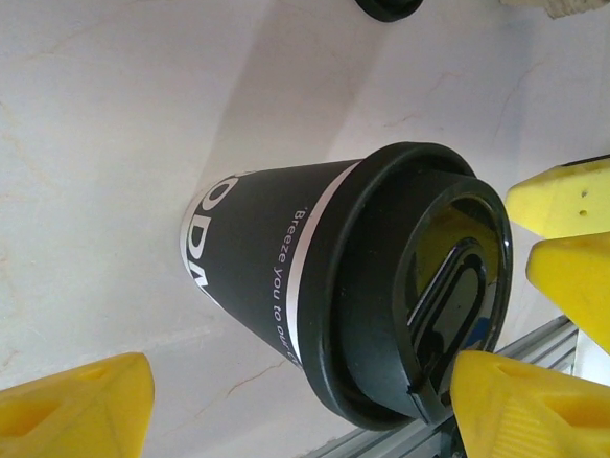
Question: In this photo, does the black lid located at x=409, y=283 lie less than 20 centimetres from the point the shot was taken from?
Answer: yes

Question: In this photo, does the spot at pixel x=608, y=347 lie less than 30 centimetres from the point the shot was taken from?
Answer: yes

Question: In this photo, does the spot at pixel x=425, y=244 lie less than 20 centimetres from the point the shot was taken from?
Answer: yes

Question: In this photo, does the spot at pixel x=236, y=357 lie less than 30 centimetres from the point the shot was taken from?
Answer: yes

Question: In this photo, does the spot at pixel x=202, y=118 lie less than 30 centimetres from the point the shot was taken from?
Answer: yes

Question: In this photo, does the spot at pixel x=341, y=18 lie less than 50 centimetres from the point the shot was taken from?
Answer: yes

